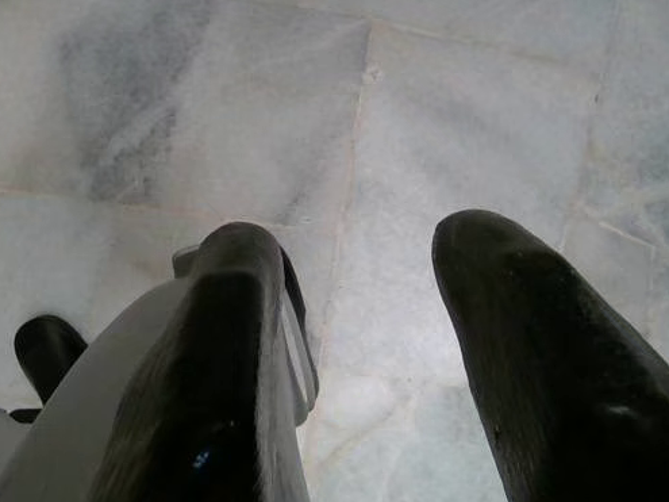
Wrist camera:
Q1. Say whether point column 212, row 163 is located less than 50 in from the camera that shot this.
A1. Yes

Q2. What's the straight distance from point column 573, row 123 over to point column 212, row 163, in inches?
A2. 16.5 in

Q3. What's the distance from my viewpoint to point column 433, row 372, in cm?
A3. 64.3 cm

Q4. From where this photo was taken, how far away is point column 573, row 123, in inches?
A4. 25.4 in

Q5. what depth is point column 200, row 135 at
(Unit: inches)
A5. 23.6 in

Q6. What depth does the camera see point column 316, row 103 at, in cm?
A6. 61.0 cm

